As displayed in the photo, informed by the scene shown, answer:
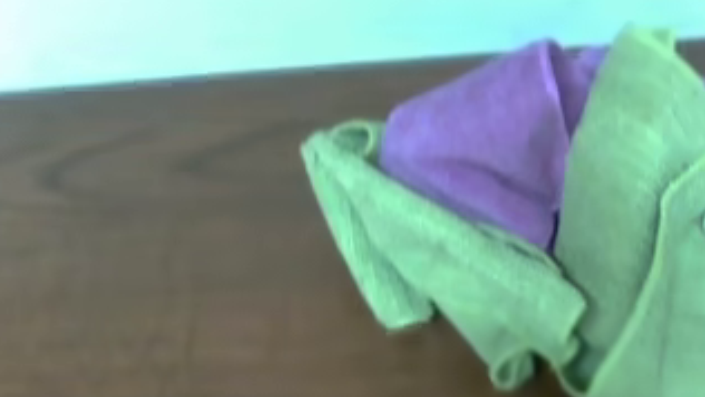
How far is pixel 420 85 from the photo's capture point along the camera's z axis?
57.1 cm

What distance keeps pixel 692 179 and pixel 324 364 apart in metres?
0.216

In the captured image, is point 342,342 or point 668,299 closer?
point 668,299

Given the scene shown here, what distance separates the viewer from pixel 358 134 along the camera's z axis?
1.416 ft

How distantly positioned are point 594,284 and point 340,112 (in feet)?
0.847

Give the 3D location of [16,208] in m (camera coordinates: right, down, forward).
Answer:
(-0.241, 0.008, 0.518)

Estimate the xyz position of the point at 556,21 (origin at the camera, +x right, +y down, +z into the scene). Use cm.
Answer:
(16.2, -13.9, 59.2)

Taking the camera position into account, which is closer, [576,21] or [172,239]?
[172,239]

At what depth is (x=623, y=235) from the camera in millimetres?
356

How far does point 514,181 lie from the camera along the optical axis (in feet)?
1.263

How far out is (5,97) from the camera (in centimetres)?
61.3

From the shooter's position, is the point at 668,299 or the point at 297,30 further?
the point at 297,30

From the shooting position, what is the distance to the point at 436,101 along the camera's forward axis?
39.2cm

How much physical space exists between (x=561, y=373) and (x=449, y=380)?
64mm

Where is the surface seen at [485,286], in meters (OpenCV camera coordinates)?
(0.066, 0.045, 0.362)

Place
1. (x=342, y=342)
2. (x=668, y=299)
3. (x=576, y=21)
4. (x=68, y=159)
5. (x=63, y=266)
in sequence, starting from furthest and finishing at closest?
(x=576, y=21) → (x=68, y=159) → (x=63, y=266) → (x=342, y=342) → (x=668, y=299)

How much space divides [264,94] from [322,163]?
0.181 meters

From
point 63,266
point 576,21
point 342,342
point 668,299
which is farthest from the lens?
point 576,21

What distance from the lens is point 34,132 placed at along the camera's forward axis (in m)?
0.576

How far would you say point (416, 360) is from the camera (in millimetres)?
406

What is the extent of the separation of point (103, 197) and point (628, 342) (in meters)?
0.364

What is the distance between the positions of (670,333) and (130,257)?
32.9cm

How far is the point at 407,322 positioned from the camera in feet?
1.347
